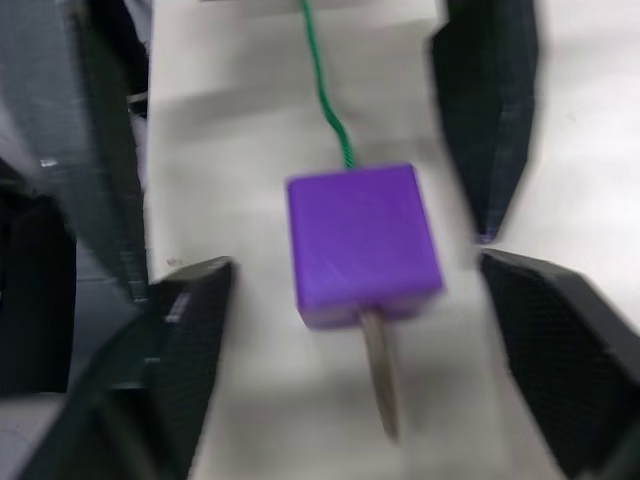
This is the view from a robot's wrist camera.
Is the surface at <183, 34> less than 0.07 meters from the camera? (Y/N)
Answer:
N
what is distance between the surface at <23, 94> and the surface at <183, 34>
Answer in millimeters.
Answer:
96 millimeters
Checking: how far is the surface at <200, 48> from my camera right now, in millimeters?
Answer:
139 millimeters
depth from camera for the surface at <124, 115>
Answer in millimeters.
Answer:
78 millimeters
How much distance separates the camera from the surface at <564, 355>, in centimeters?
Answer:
6.7 centimeters
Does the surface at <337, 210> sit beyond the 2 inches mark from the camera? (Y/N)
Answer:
Y
